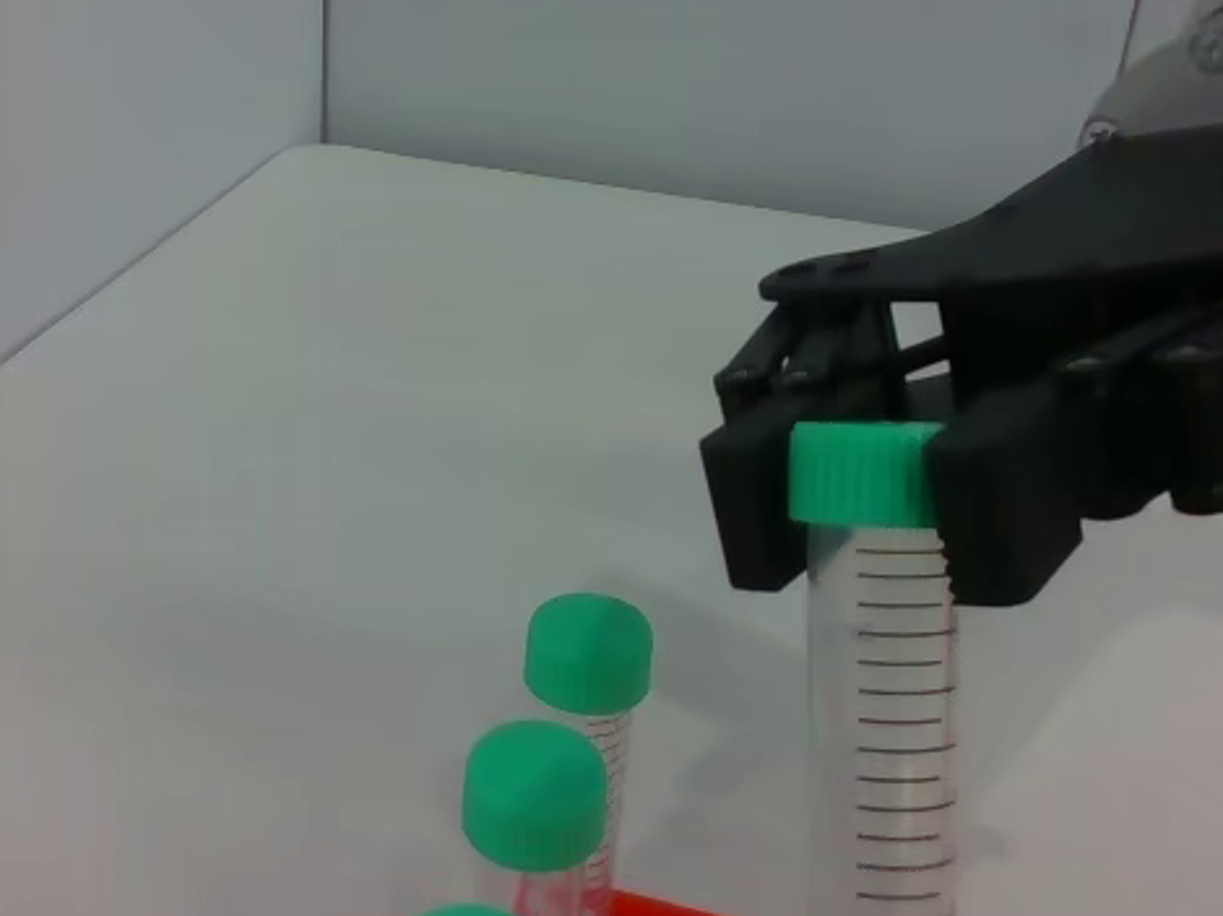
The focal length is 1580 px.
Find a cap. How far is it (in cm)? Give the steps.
Position in the image: (537, 787)
Edges: (534, 722), (534, 870)
Size in the image = 870 − 722 = 148 px
Real size ≈ 2.2 cm
Depth = focal length × real size ÷ size in the image = 1580 × 2.2 ÷ 148 = 23.5 cm
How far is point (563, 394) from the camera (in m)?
0.59
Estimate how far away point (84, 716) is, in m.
0.41
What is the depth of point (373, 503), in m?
0.51
